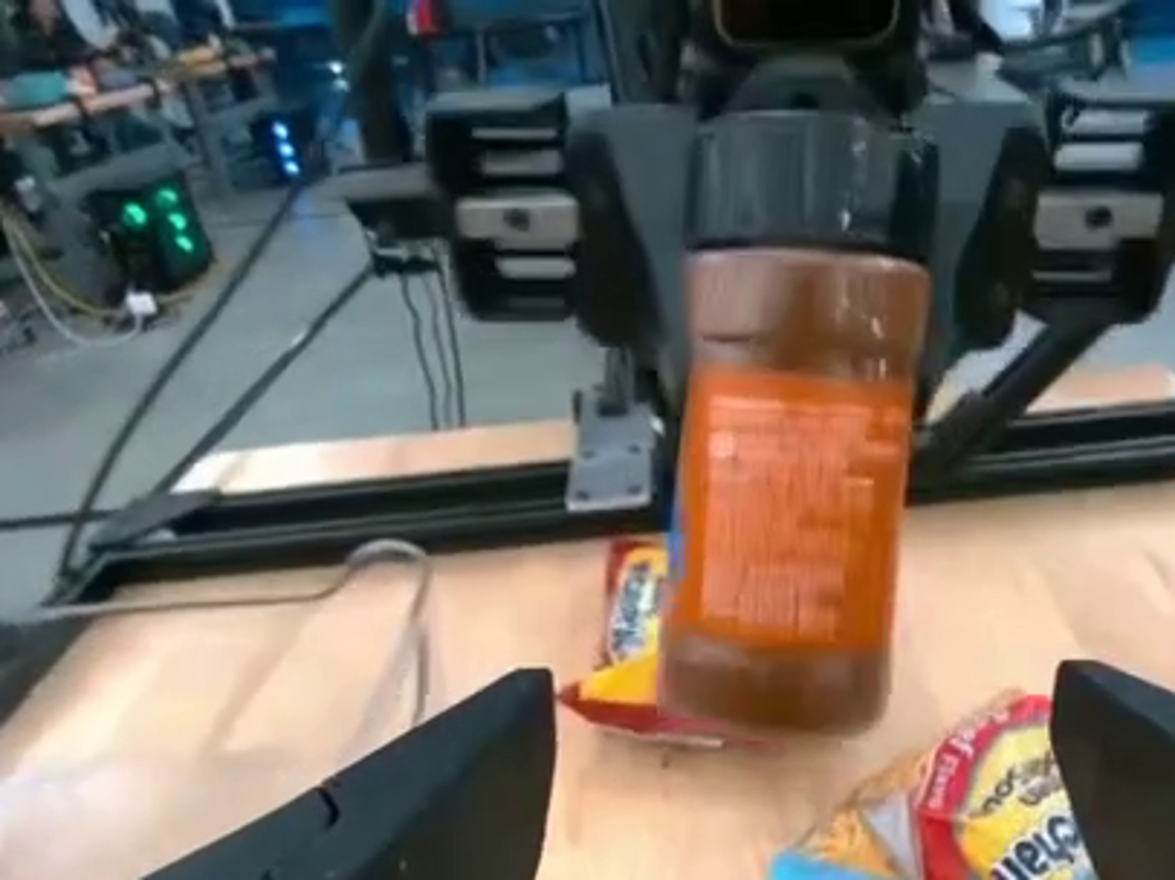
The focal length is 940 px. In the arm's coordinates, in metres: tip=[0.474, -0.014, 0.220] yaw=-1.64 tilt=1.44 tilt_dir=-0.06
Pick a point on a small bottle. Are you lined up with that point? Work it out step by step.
Small bottle: pixel (808, 178)
Spot straight below the gripper: below the image
Gap right in the image ≈ 0.010 m
Gap up in the image ≈ 0.062 m
Image right, in the arm's axes = (cos(yaw), sin(yaw)) = (cos(-1.64), sin(-1.64)) = (-0.069, -0.998)
Image up, in the arm's axes = (-sin(yaw), cos(yaw)) = (0.998, -0.069)
Move = gap right × image right + gap up × image up = 0.010 × (-0.069, -0.998) + 0.062 × (0.998, -0.069) = (0.061, -0.014) m
Target = tip + move = (0.474, -0.014) + (0.061, -0.014) = (0.535, -0.028) m
Distance to move = √(0.061² + (-0.014)²) = 0.063 m
Lined up (within 0.02 m)? 0.063 ≥ 0.02, so no
